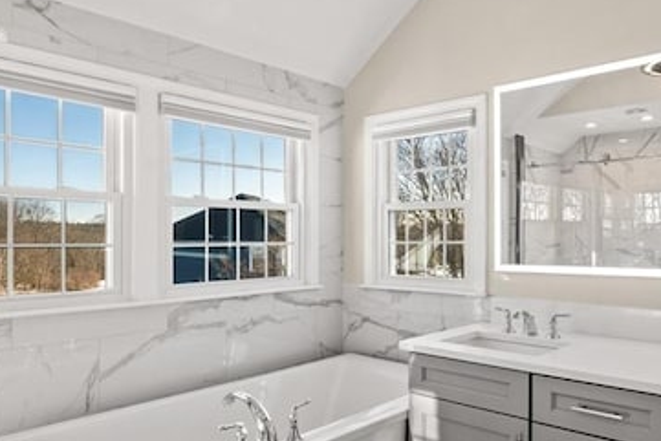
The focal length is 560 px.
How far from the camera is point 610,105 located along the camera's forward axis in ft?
8.06

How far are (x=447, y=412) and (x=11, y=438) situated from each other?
1.68 meters

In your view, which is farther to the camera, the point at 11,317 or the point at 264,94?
the point at 264,94

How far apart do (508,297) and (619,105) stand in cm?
107

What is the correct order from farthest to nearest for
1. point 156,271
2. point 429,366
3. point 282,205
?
point 282,205 → point 156,271 → point 429,366

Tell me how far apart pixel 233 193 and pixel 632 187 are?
7.03 feet

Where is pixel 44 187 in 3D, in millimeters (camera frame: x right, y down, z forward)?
(-1247, -140, 2697)

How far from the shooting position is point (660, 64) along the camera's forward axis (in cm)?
230

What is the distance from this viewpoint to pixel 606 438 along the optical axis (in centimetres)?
177

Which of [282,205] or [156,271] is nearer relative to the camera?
[156,271]

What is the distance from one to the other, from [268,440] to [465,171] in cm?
187

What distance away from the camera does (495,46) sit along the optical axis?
292 centimetres

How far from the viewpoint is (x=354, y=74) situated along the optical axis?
12.1 feet

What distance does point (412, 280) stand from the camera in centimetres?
340

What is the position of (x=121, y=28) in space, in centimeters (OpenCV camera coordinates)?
(-95, -89, 281)

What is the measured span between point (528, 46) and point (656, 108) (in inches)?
28.9

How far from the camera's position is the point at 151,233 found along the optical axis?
291 centimetres

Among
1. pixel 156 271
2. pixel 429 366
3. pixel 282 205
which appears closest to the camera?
pixel 429 366

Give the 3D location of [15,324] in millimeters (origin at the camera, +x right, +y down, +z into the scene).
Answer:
(-1270, 434, 2476)

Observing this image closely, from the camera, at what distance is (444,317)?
3.12 metres

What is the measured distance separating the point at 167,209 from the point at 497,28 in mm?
1937

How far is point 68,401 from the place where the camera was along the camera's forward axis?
2.59 m

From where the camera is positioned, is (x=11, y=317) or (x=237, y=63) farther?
(x=237, y=63)
